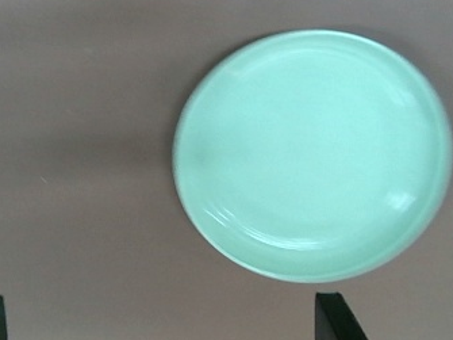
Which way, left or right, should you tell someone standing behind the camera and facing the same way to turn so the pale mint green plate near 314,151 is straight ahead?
Right.

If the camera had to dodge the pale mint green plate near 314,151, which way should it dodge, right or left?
Left.

